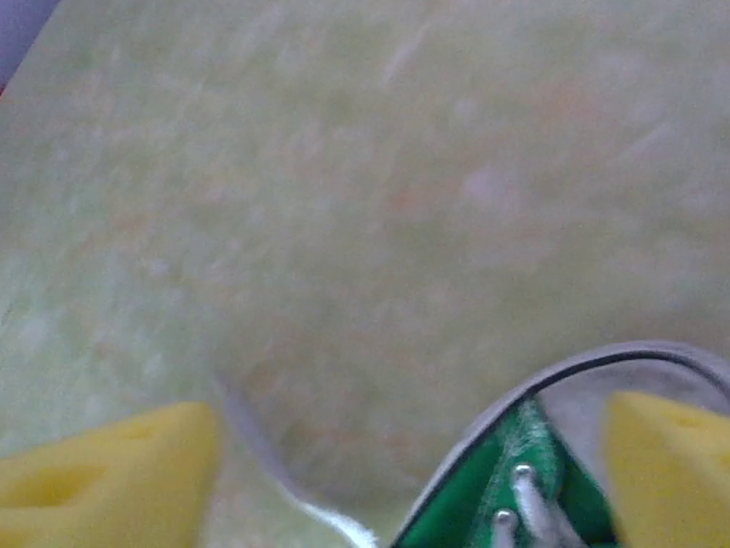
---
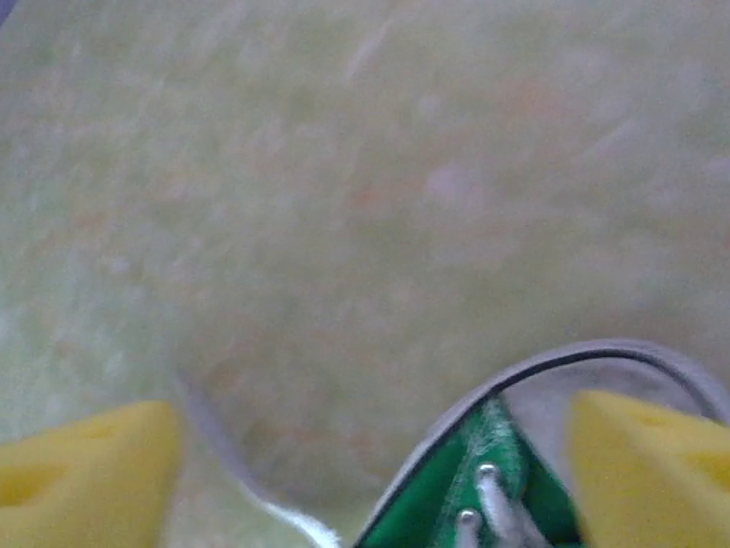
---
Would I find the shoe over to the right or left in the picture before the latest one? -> right
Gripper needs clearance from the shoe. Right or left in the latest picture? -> left
